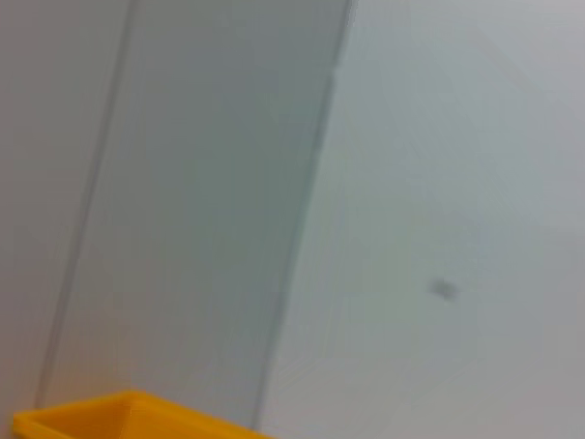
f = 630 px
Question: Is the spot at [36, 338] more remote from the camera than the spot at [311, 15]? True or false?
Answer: false

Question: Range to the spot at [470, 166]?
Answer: 30.4 inches

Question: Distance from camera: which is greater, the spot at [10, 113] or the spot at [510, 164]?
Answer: the spot at [510, 164]

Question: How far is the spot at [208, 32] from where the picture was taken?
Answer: 22.9 inches

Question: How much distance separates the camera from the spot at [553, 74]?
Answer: 29.3 inches

